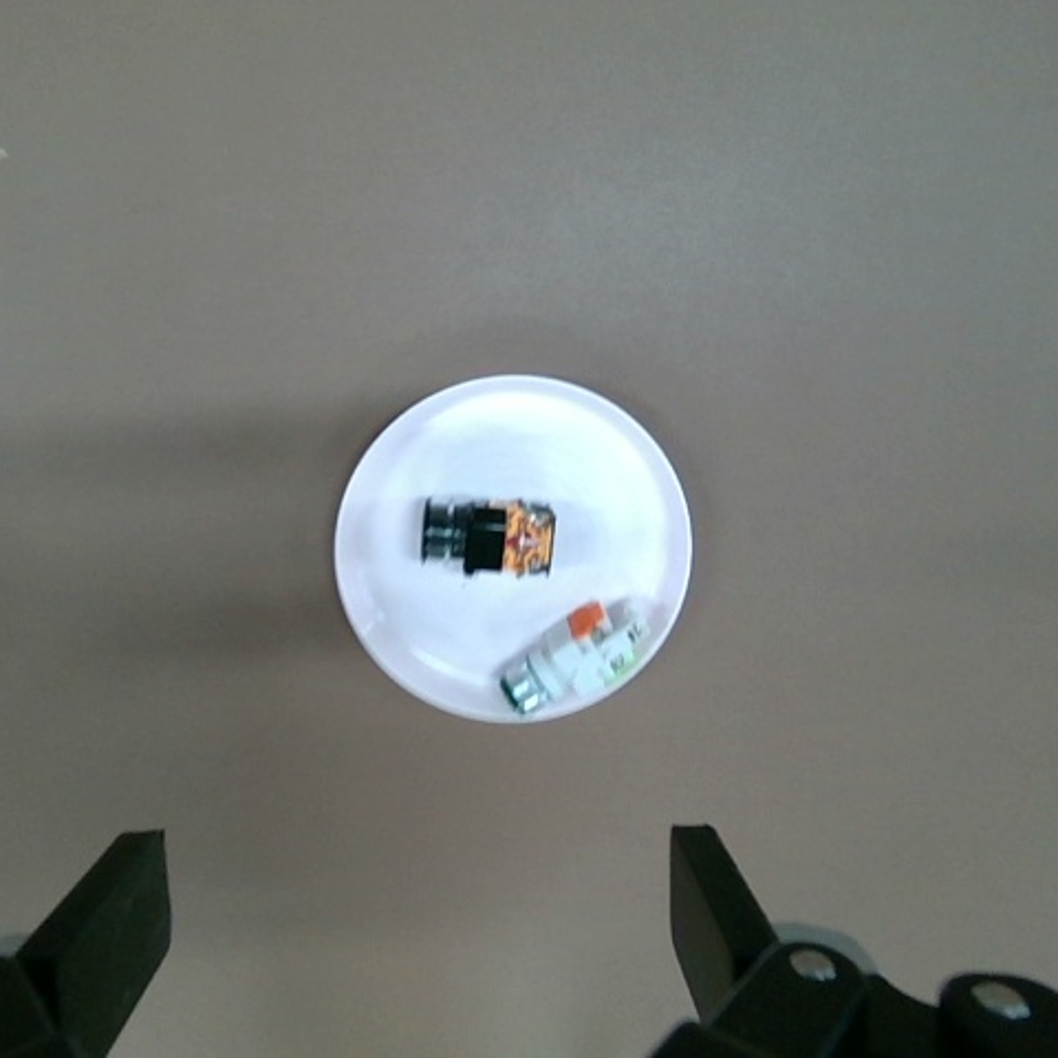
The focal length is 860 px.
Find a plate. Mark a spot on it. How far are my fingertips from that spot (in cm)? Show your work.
Where the fingertips would meet: pixel (417, 843), depth ~ 16.4 cm
Plate: pixel (530, 439), depth ~ 44.1 cm
Ahead = object depth - fingertip depth = 44.1 - 16.4 = 27.7 cm
Right of the fingertips ~ 4.0 cm
Down from the fingertips ~ -10.8 cm
Distance = sqrt(ahead**2 + right**2 + down**2) = sqrt(27.7**2 + 4.0**2 + (-10.8)**2) = 30.0 cm
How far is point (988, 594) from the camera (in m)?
0.46
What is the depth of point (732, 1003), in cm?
9.8
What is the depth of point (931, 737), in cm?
48.3
